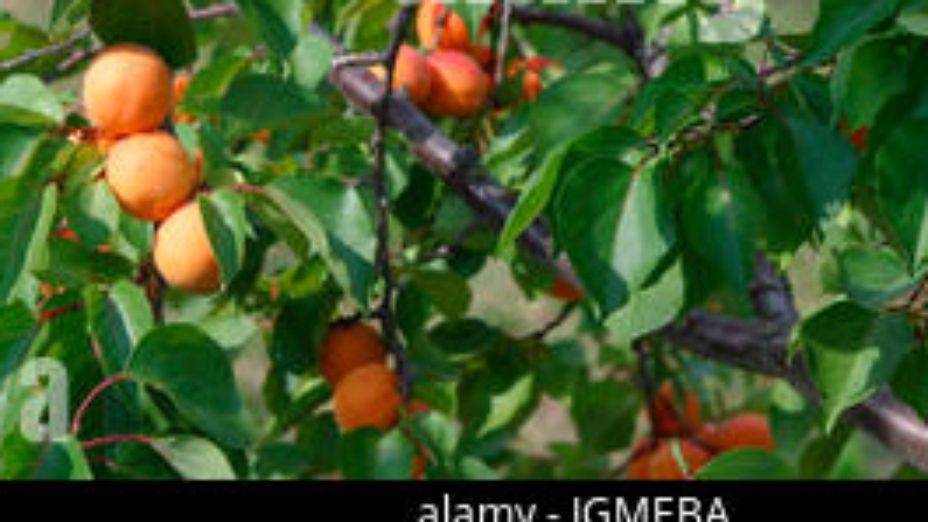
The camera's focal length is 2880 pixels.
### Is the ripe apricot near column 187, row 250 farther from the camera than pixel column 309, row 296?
No.

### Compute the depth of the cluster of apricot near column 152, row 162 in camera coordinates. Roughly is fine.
137 centimetres.

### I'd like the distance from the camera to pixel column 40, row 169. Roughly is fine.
137 centimetres.

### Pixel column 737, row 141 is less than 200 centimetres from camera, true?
Yes.

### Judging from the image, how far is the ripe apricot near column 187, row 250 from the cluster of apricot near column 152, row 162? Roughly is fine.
5 centimetres.

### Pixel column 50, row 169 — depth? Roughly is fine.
139 centimetres.

